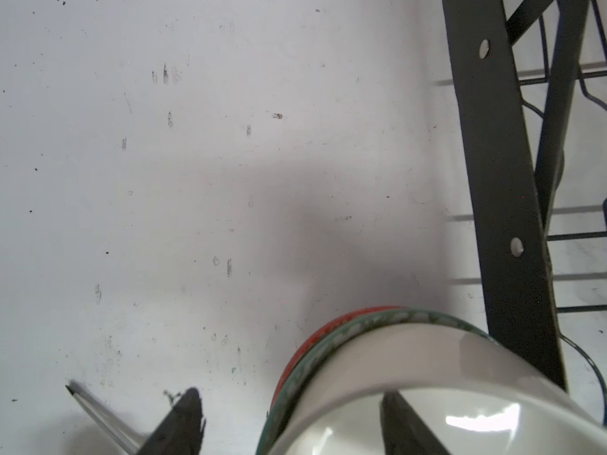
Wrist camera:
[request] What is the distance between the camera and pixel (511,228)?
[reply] 145 millimetres
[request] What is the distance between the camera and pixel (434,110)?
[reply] 214 millimetres
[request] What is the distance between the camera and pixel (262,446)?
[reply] 88 millimetres
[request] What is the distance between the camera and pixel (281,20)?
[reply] 234 millimetres
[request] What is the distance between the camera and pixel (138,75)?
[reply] 235 millimetres
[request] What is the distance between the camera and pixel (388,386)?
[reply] 75 millimetres
